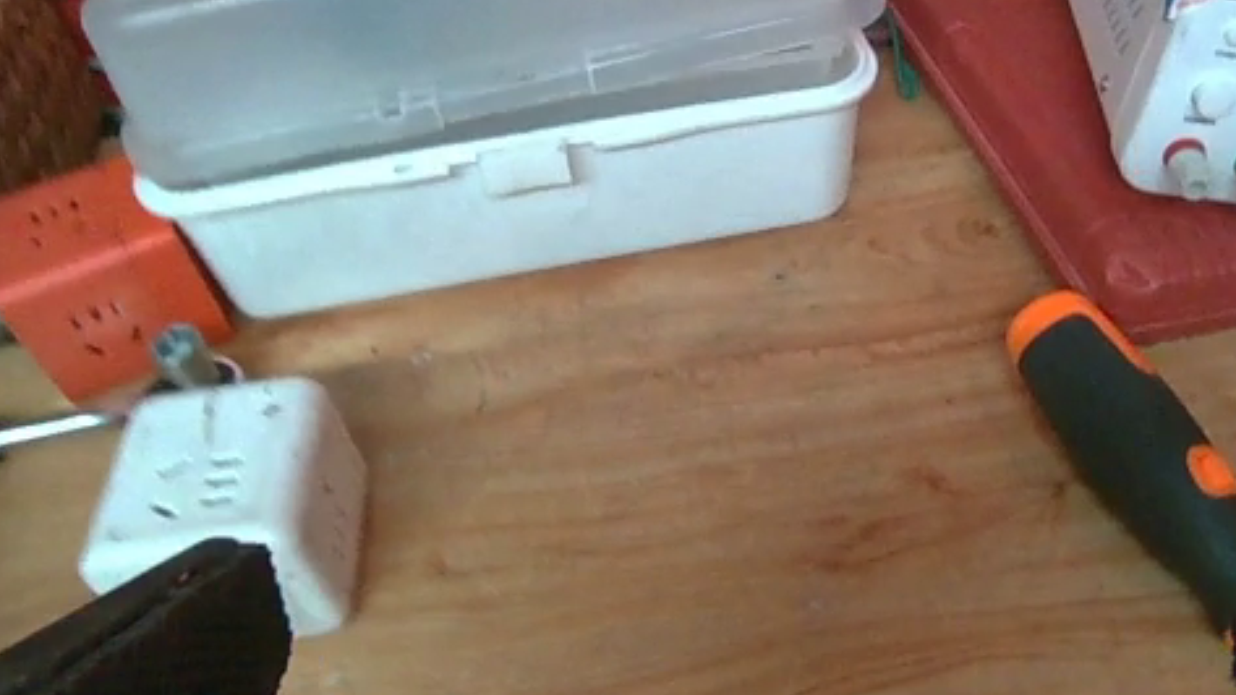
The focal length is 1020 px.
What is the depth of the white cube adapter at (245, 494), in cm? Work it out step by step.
Physical size ≈ 6.9 cm
Edges: (113, 466), (361, 519)
Size in pixels = sqrt((361 - 113)^2 + (519 - 466)^2) = 254 px
Depth = focal length * physical size / size in pixels = 1020 * 6.9 / 254 = 27.7 cm
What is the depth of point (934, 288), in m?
0.396
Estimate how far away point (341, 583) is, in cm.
29.6
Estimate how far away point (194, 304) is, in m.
0.368
